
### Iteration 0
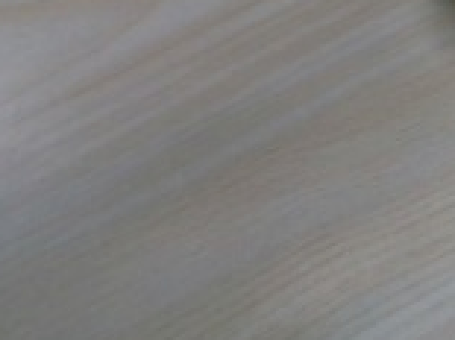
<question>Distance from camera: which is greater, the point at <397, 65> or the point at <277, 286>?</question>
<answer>The point at <397, 65>, I'd say.</answer>
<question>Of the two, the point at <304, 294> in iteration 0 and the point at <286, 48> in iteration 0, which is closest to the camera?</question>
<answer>The point at <304, 294> in iteration 0 is closest.</answer>

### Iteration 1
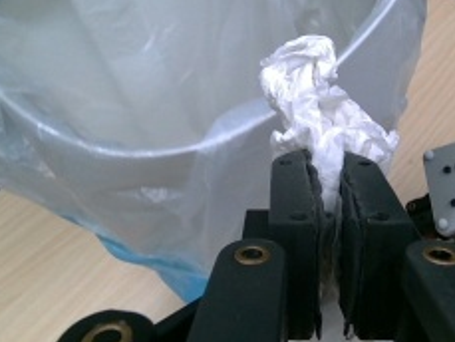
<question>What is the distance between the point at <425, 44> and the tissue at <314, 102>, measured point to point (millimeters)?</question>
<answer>Straight line: 444 mm.</answer>
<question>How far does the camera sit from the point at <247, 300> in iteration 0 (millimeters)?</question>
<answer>Roughly 140 mm.</answer>

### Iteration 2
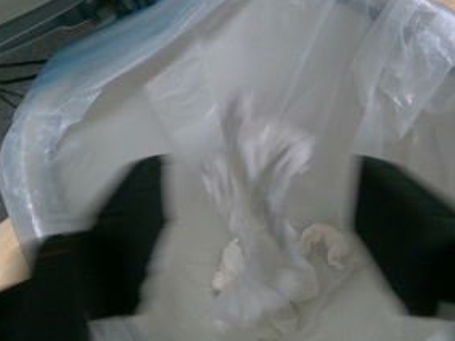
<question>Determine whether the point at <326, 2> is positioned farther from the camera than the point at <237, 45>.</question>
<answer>Nope</answer>
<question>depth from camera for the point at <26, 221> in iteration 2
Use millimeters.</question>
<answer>It's roughly 136 mm from the lens.</answer>
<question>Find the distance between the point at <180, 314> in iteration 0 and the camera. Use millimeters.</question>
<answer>It's about 136 mm away.</answer>
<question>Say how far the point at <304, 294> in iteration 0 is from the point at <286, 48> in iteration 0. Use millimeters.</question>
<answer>65 mm or so.</answer>
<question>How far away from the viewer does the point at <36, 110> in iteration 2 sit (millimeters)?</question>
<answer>About 150 mm.</answer>
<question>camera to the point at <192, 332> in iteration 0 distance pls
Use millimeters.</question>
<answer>Somewhere near 135 mm.</answer>
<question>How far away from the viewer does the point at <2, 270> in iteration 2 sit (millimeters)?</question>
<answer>About 381 mm from the camera.</answer>
